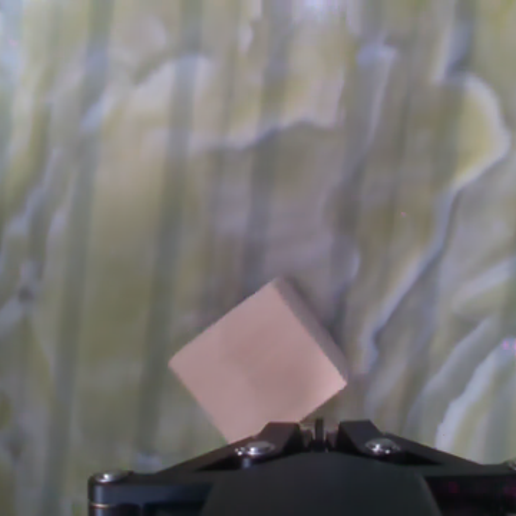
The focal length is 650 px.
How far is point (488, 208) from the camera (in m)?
0.288
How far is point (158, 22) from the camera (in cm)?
28.7
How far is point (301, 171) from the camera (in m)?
0.290
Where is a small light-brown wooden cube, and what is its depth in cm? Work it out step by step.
Position in the image: (281, 379)
Edge pixels: (223, 316), (301, 419)
Size in pixels = √((301 - 223)² + (419 - 316)²) = 129 px
Physical size ≈ 4.6 cm
Distance from the camera = focal length × physical size / size in pixels = 650 × 4.6 / 129 = 23.2 cm
